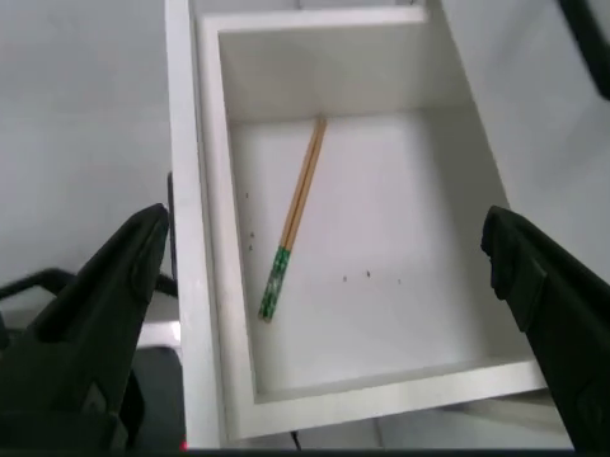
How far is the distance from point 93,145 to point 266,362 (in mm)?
684

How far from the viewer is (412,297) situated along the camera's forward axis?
16.32 inches

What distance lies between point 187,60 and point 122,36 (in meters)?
0.80

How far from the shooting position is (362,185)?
1.479ft

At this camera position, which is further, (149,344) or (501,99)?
(149,344)

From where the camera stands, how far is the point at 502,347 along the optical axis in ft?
1.32

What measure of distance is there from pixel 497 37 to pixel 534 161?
8.6 centimetres

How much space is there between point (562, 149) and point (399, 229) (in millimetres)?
225

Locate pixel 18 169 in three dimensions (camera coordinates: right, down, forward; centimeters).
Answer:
(-58.4, -12.0, 82.4)

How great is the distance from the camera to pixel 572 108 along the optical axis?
212 millimetres

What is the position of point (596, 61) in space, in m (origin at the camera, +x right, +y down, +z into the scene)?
(0.123, -0.070, 0.174)

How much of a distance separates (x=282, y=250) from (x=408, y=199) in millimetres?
148

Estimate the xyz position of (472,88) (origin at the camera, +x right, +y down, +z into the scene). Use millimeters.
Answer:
(118, -99, 292)

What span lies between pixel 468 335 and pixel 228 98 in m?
0.34

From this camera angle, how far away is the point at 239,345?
26.0 centimetres

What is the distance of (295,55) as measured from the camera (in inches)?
14.90

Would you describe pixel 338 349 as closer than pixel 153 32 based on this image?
Yes

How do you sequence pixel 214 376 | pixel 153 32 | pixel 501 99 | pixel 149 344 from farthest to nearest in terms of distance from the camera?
pixel 153 32
pixel 149 344
pixel 501 99
pixel 214 376

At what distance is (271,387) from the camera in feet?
1.23

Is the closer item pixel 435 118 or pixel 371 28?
pixel 371 28

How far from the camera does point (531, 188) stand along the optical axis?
24.7 cm

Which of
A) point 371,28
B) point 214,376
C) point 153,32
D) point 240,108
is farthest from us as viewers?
point 153,32

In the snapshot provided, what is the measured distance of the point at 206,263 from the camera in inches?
9.55
